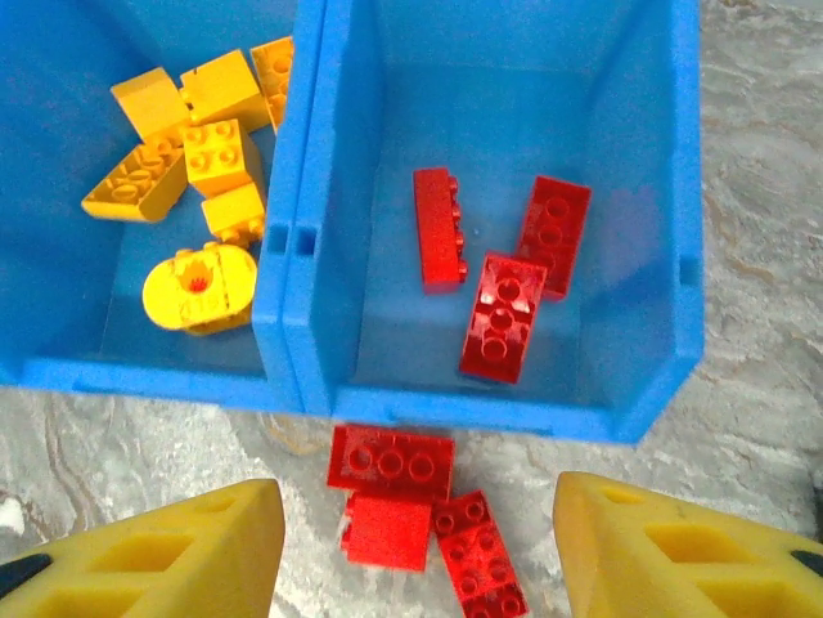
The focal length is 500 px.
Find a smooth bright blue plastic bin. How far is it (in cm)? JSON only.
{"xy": [502, 90], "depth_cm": 31.5}
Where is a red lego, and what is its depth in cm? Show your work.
Location: (558, 205)
Edge pixels: (523, 232), (579, 246)
Apparent size = √((579 − 523)² + (246 − 232)²) = 58 px
True size ≈ 3.2 cm
Depth = focal length × true size ÷ apparent size = 500 × 3.2 ÷ 58 = 27.6 cm
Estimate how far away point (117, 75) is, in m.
0.293
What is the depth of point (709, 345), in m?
0.287
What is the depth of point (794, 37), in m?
0.321
